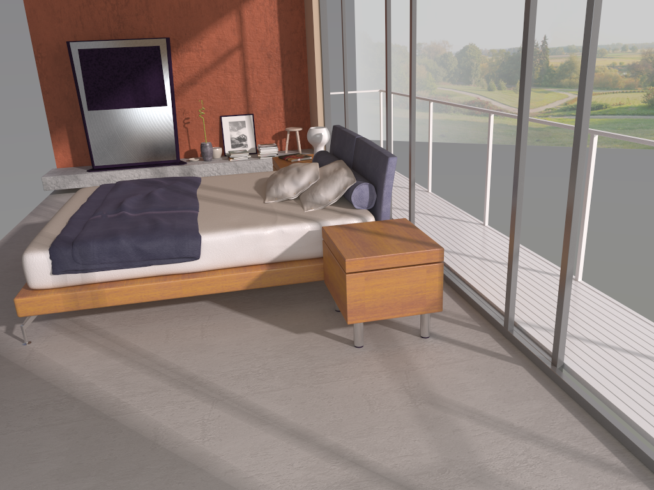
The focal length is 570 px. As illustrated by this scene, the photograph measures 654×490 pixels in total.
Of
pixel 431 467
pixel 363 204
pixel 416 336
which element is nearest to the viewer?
pixel 431 467

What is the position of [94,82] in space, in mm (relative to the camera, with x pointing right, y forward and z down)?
(-2878, 7002, -2009)

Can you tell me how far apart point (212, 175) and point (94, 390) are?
4.87m

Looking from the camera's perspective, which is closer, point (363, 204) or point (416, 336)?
point (416, 336)

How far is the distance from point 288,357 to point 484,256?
6.30 ft

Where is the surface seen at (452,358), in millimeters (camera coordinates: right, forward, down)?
(687, 3099, 620)

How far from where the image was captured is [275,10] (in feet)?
24.8

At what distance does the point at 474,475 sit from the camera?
225cm

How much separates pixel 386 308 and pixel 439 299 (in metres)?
0.31

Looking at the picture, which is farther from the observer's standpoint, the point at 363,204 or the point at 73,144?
the point at 73,144

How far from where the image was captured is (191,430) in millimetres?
2595

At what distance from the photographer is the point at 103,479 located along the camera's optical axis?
2320 millimetres

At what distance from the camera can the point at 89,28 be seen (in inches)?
283

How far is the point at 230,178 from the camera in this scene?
5.09 meters

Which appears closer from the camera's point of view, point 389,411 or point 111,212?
point 389,411

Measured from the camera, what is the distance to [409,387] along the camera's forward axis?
9.35 feet

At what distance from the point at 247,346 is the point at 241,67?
17.6ft

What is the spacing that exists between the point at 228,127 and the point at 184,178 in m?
3.07

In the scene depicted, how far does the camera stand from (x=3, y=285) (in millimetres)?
4401

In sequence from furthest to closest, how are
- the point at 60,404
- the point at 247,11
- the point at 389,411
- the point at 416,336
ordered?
1. the point at 247,11
2. the point at 416,336
3. the point at 60,404
4. the point at 389,411

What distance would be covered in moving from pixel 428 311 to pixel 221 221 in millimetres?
1493

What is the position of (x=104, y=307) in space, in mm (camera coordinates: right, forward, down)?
(-1542, 3923, 436)

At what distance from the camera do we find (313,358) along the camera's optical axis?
124 inches
